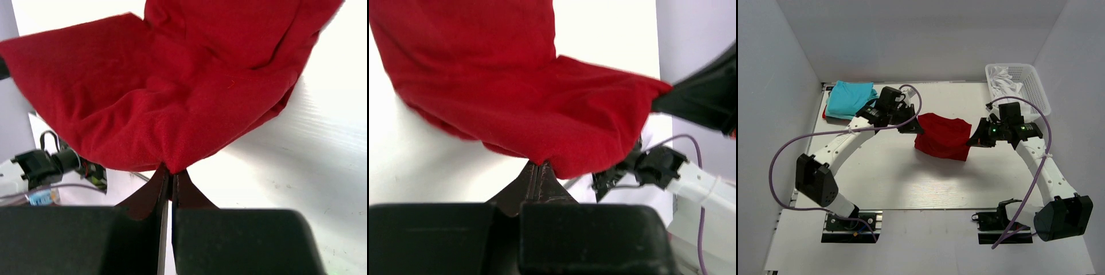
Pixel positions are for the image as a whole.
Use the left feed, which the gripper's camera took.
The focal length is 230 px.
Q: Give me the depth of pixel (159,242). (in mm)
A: roughly 62 millimeters
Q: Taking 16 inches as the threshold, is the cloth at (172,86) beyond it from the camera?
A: no
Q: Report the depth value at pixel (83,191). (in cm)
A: roughly 69.1 centimeters
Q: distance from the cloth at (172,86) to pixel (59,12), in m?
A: roughly 0.419 meters
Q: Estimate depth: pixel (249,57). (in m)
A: roughly 0.255 meters
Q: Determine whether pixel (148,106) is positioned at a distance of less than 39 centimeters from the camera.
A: yes
